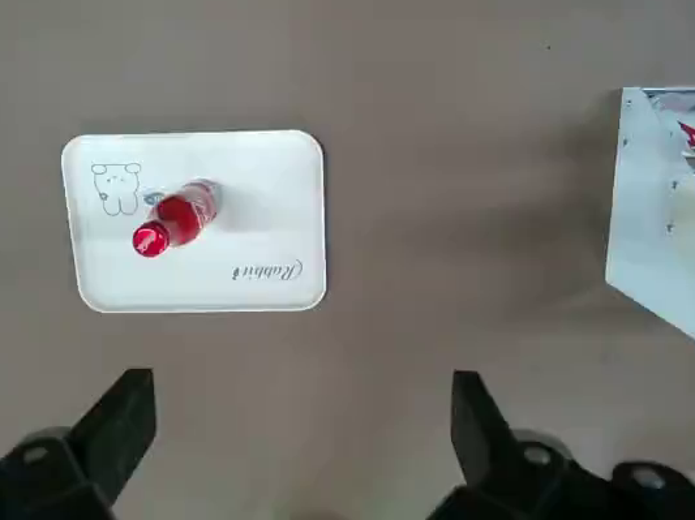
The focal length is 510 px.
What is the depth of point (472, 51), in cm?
57.2
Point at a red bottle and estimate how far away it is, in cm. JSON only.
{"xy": [181, 214], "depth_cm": 48.1}
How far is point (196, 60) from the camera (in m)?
0.576
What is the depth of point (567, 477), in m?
0.091
